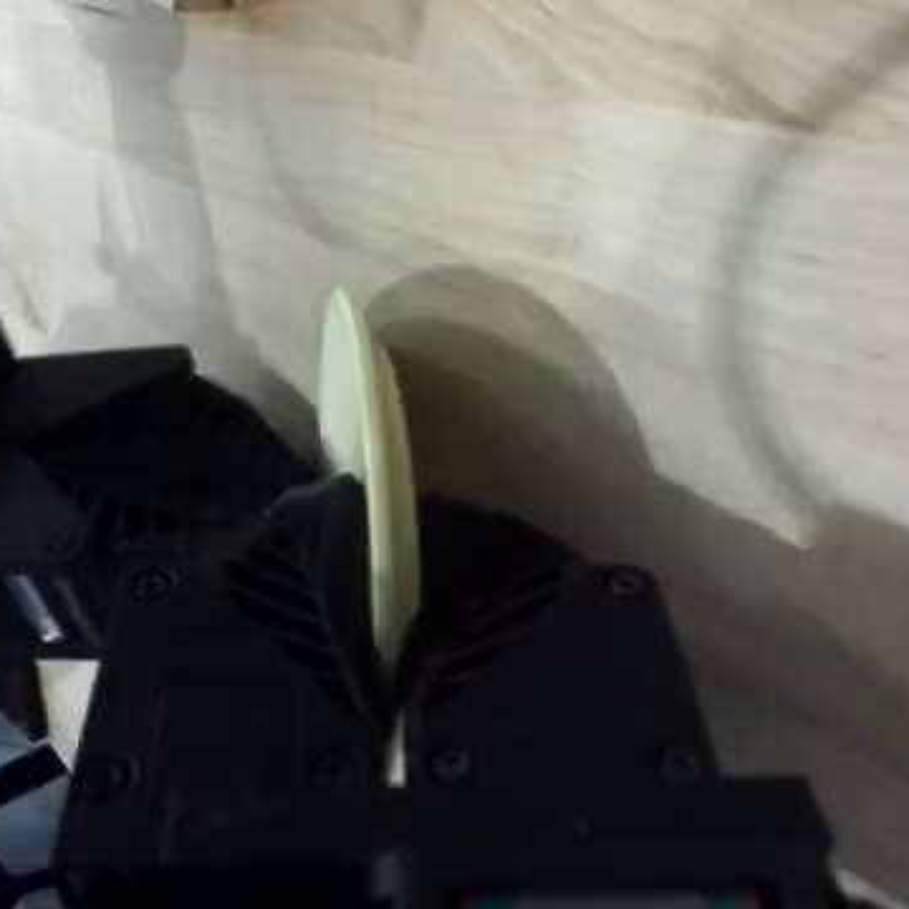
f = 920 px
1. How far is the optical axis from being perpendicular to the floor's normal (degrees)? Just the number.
41
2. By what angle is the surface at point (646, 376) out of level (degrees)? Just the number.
0
